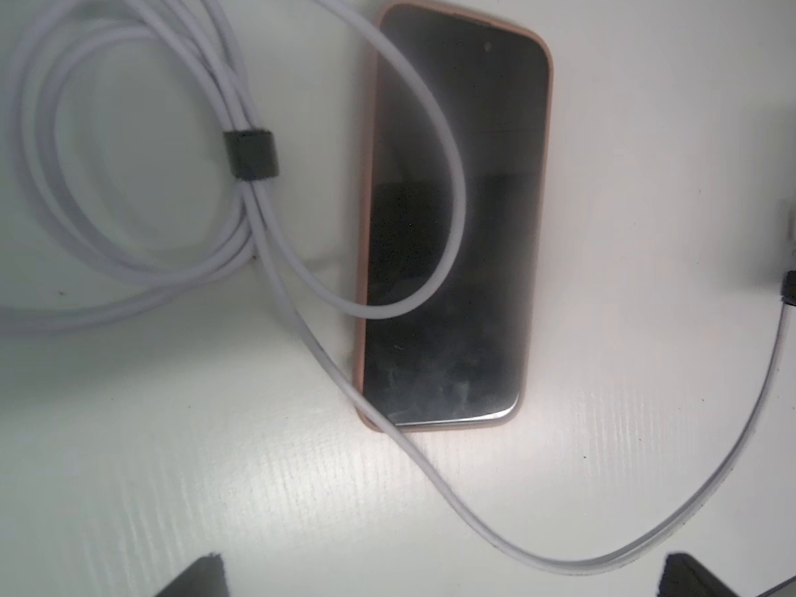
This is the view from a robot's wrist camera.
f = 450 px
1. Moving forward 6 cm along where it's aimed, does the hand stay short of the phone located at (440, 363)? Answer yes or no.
Yes
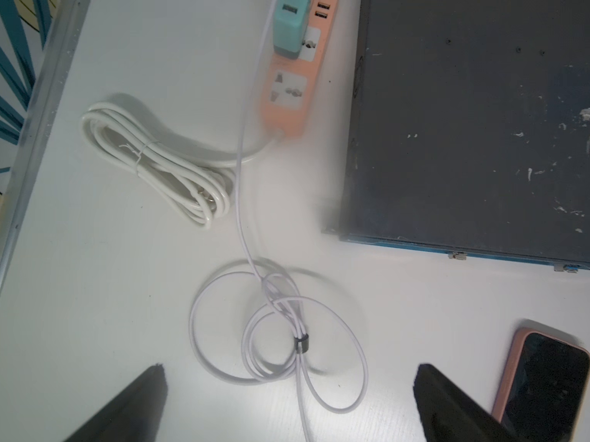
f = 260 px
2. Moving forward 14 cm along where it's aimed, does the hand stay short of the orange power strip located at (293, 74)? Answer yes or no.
Yes
